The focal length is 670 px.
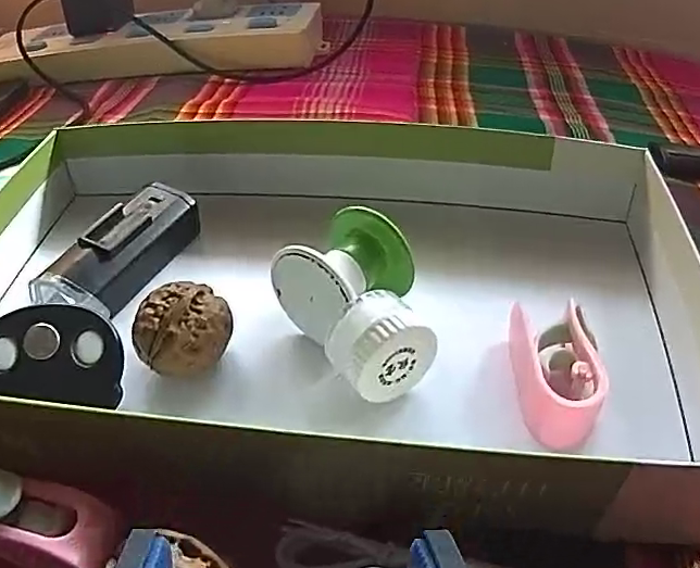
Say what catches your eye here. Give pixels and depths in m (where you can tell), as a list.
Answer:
- tangled cord (320, 559)
- pink clip (559, 374): 0.179 m
- black clip-on flashlight (126, 244): 0.217 m
- pink case (28, 515): 0.138 m
- black oval disc (49, 353): 0.171 m
- shallow cardboard box (311, 451): 0.139 m

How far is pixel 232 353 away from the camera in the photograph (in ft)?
0.664

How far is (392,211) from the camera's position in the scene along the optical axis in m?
0.260

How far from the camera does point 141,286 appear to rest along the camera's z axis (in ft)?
0.737

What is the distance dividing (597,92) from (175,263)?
28.6 cm

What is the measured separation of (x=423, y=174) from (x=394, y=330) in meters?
0.102

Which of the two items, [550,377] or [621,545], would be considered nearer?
[621,545]

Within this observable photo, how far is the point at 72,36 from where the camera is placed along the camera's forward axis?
0.428 metres

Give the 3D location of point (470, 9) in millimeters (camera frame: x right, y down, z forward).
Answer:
(95, -213, 481)

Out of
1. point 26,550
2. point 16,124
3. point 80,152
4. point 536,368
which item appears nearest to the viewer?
point 26,550

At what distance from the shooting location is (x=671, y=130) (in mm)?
351

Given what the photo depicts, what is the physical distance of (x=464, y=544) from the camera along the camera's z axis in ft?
0.496

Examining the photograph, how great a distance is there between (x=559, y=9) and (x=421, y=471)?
43.9 centimetres

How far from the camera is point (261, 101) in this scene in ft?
1.167

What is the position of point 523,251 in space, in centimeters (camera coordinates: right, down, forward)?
(6.4, -1.3, 24.2)

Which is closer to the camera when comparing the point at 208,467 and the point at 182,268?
the point at 208,467

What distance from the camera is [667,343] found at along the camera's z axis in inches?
7.96

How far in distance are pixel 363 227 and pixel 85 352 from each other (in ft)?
0.299
